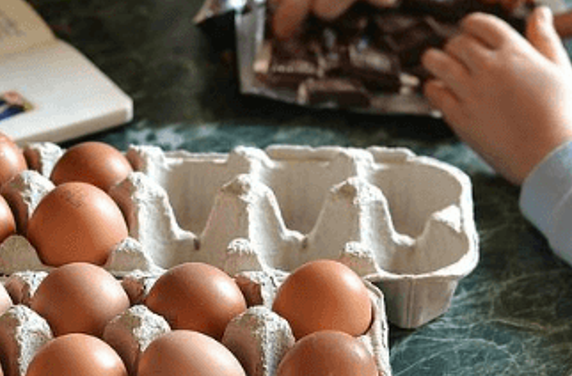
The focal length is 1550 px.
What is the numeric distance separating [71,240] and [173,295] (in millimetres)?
118

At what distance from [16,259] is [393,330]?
0.92 feet

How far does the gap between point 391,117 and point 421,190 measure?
8.2 inches

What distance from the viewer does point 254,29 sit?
1.47 metres

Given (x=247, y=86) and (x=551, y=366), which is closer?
(x=551, y=366)

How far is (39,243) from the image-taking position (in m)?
1.11

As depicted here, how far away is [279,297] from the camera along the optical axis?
1.04 metres

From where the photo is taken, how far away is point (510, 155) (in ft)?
4.23

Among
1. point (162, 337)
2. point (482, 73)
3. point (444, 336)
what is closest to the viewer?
point (162, 337)

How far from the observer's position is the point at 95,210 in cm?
112

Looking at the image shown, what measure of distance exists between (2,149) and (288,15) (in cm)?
37

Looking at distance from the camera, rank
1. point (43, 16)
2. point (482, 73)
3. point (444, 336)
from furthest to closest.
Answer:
point (43, 16) > point (482, 73) > point (444, 336)

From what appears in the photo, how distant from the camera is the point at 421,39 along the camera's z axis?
57.0 inches

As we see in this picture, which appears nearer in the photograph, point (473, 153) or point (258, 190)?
point (258, 190)

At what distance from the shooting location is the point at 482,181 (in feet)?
4.35

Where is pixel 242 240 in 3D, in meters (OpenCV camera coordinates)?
(-0.03, 0.04, 1.12)

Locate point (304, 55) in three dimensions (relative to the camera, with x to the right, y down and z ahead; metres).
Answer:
(0.02, -0.12, 1.43)

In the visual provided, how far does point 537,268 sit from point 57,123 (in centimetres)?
44

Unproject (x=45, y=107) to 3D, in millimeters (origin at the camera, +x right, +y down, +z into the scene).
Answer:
(-218, -73, 1395)

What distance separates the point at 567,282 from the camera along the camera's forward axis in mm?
1208

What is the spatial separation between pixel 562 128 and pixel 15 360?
1.72 ft

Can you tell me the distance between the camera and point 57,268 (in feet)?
3.48
